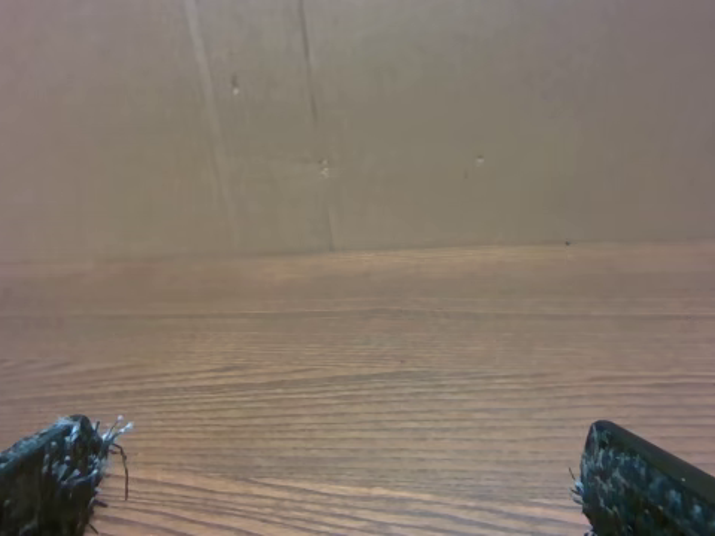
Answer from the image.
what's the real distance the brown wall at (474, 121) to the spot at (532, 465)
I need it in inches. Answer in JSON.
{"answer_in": 15.2}
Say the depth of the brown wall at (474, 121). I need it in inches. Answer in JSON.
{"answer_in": 21.9}
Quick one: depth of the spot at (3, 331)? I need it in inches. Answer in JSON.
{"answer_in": 22.0}
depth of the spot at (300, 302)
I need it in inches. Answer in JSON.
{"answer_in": 21.1}
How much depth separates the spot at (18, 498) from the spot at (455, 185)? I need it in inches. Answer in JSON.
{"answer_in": 20.6}
